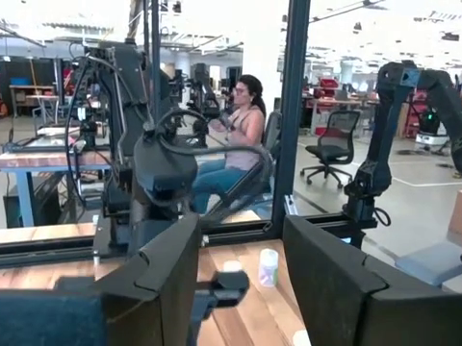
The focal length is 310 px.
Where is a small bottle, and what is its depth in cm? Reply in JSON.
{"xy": [269, 255], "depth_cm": 56.5}
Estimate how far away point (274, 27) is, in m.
3.89
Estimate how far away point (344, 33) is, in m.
4.61
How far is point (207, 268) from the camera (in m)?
0.62
